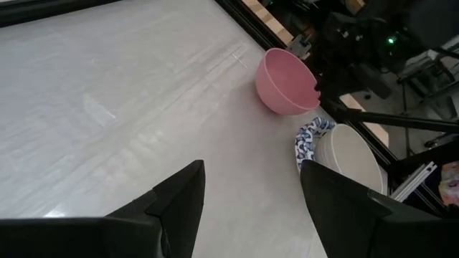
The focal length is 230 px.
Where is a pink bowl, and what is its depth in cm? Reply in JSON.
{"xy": [285, 82], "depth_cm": 52.0}
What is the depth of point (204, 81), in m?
0.431
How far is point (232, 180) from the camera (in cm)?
36.3
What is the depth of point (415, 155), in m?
0.585
